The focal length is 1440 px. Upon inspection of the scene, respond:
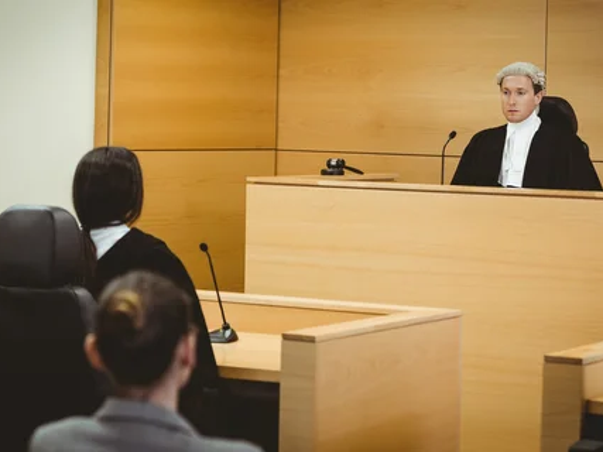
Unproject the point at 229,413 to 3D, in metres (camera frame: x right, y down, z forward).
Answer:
(-0.20, 0.53, 4.05)

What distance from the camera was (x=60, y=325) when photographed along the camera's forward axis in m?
3.66

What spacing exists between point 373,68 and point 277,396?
422 cm

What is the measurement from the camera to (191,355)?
2.13 meters

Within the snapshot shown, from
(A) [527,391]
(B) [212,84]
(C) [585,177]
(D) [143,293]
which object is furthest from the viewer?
(B) [212,84]

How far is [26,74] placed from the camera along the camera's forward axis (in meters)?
6.73

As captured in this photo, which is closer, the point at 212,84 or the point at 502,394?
the point at 502,394

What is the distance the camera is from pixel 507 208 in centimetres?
532

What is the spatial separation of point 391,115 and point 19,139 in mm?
2315

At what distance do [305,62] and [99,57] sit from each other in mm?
1828

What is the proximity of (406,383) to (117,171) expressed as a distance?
1.08m

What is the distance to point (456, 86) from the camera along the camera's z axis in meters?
7.93

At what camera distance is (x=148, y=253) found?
12.1ft

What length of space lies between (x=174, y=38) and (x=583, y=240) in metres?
2.88

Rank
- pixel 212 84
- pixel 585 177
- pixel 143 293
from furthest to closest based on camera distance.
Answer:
pixel 212 84 → pixel 585 177 → pixel 143 293

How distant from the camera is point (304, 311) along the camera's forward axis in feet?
14.7

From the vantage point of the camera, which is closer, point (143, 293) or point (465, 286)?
point (143, 293)

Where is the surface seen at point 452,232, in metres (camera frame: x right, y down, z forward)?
(0.57, 0.02, 5.42)

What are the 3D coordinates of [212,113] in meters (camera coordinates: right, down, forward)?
(-0.48, -0.60, 7.70)

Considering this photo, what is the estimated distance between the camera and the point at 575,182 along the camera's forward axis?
6411 mm

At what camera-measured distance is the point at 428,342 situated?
13.9 feet

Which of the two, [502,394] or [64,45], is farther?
[64,45]

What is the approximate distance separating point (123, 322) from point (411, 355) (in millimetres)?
2146
